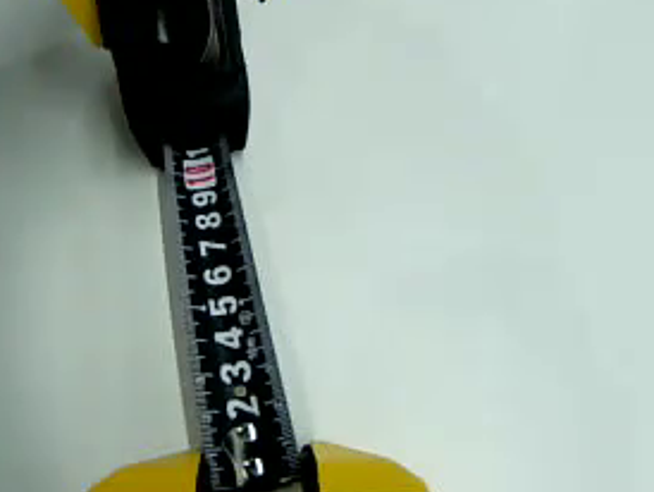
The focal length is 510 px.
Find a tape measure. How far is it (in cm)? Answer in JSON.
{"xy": [230, 364], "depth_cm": 13.0}
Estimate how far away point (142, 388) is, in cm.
13.9
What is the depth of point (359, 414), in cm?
13.2
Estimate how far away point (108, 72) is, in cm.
22.5
